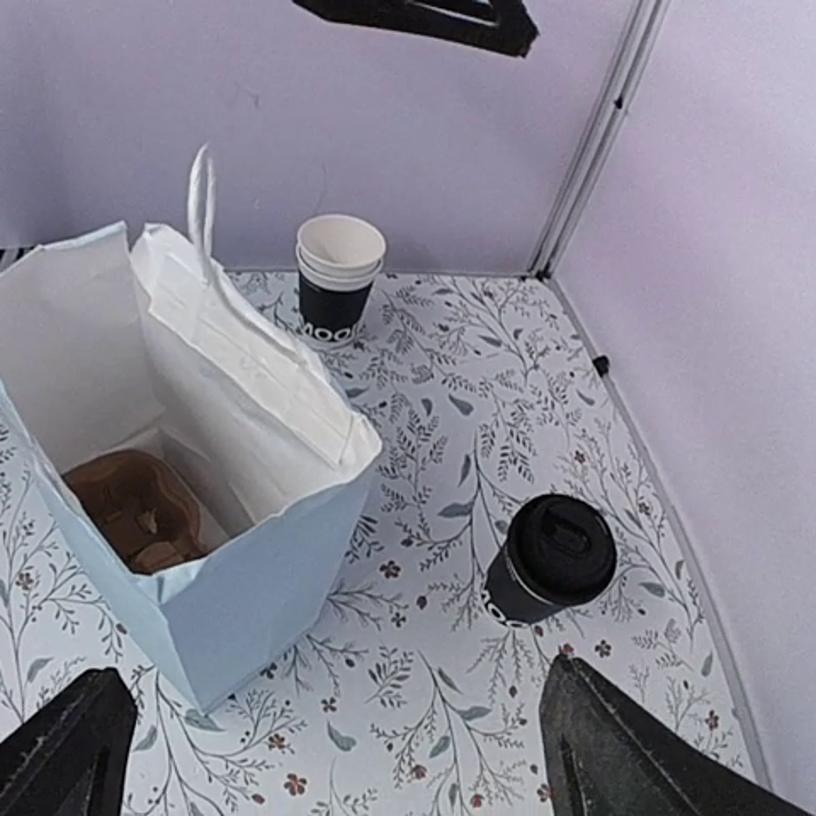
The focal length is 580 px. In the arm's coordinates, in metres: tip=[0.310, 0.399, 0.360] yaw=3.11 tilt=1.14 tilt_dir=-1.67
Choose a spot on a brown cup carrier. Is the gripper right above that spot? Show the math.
Brown cup carrier: pixel (136, 500)
Where the gripper would land: (265, 780)
Gap right in the picture ≈ -0.118 m
Gap up in the picture ≈ 0.216 m
Picture right, in the arm's axes = (cos(yaw), sin(yaw)) = (cos(3.11), sin(3.11)) = (-1.000, 0.032)
Picture up, in the arm's axes = (-sin(yaw), cos(yaw)) = (-0.032, -1.000)
Move = gap right × picture right + gap up × picture up = -0.118 × (-1.000, 0.032) + 0.216 × (-0.032, -1.000) = (0.111, -0.220) m
New position = tip + move = (0.310, 0.399) + (0.111, -0.220) = (0.421, 0.179) m
Distance to move = √(0.111² + (-0.220)²) = 0.246 m
Lined up (within 0.02 m)? 0.246 ≥ 0.02, so no
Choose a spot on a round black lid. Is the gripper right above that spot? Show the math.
Round black lid: pixel (563, 548)
Where the gripper would land: (265, 780)
Gap right in the picture ≈ 0.200 m
Gap up in the picture ≈ 0.142 m
Picture right, in the arm's axes = (cos(yaw), sin(yaw)) = (cos(3.11), sin(3.11)) = (-1.000, 0.032)
Picture up, in the arm's axes = (-sin(yaw), cos(yaw)) = (-0.032, -1.000)
Move = gap right × picture right + gap up × picture up = 0.200 × (-1.000, 0.032) + 0.142 × (-0.032, -1.000) = (-0.205, -0.136) m
New position = tip + move = (0.310, 0.399) + (-0.205, -0.136) = (0.105, 0.263) m
Distance to move = √((-0.205)² + (-0.136)²) = 0.246 m
Lined up (within 0.02 m)? 0.246 ≥ 0.02, so no
